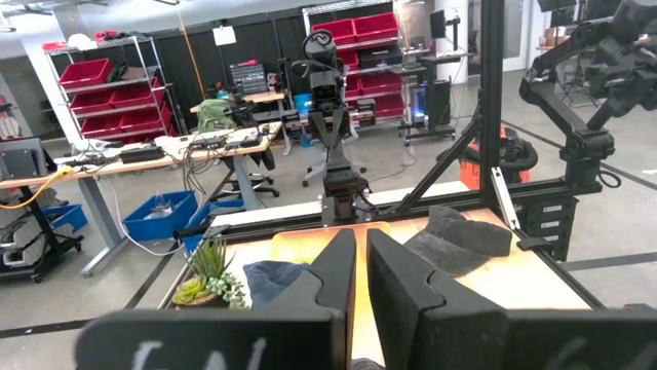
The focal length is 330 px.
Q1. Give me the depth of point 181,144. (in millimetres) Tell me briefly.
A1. Along the camera's viewing axis, point 181,144 is 2371 millimetres out.

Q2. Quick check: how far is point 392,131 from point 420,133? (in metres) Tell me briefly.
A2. As the crow flies, point 392,131 to point 420,133 is 0.639 metres.

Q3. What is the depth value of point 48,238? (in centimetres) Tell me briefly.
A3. Relative to the camera, point 48,238 sits at a depth of 267.8 centimetres.

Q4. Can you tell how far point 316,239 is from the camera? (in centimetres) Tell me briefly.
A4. Measured from the camera, point 316,239 is 79.1 centimetres away.

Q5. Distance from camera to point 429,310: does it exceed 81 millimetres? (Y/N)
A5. N

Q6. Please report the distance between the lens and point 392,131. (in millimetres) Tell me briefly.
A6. Point 392,131 sits 4835 millimetres from the camera.

